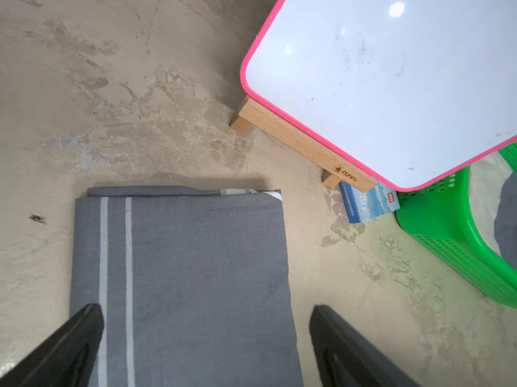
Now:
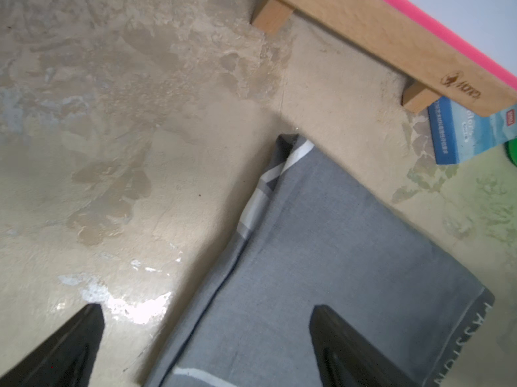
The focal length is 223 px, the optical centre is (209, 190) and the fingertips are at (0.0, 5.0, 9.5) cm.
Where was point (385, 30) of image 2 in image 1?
[298, 140]
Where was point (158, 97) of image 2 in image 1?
[172, 159]
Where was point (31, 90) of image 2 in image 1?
[99, 147]
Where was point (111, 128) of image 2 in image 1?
[141, 174]
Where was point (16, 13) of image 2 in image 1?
[99, 106]
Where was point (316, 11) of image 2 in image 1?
[262, 126]
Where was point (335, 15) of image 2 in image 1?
[272, 130]
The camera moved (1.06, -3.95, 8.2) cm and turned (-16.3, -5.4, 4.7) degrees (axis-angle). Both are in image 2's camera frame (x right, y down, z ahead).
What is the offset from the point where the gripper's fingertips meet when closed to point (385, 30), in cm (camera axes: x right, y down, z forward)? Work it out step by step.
In image 1: (298, 140)
Lens distortion: small
Corrected for the turn = (298, 140) rotated by (16.3, 5.4, -4.7) degrees = (328, 53)
Parallax in x = 328 - 385 = -57 px
Pixels from centre = 328 - 209 = 119 px
Depth = (focal length × move right - pixels from centre × move ahead) / parallax = (223 × 1.06 - 119 × 8.2) / (-57) = (236.38 - 975.8) / (-57) = -739.42 / (-57) = 13.0 cm
Right of the camera ≈ 10.4 cm
Down from the camera ≈ -8.8 cm
Offset = (right, down, depth) - fingertips = (10.4, -8.8, 13.0) - (0.0, 5.0, 9.5) = (10.4, -13.8, 3.5) cm
Would closing now pinch that exact spot? no
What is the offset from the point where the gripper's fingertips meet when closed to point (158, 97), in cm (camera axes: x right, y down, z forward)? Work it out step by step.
In image 1: (172, 159)
Lens distortion: small
Corrected for the turn = (172, 159) rotated by (16.3, 5.4, -4.7) degrees = (186, 93)
Parallax in x = 186 - 158 = 28 px
Pixels from centre = 186 - 209 = -23 px
Depth = (focal length × move right - pixels from centre × move ahead) / parallax = (223 × 1.06 - (-23) × 8.2) / 28 = (236.38 - (-188.6)) / 28 = 424.98 / 28 = 15.2 cm
Right of the camera ≈ -3.4 cm
Down from the camera ≈ -5.9 cm
Offset = (right, down, depth) - fingertips = (-3.4, -5.9, 15.2) - (0.0, 5.0, 9.5) = (-3.4, -10.9, 5.7) cm
Would closing now pinch that exact spot? no
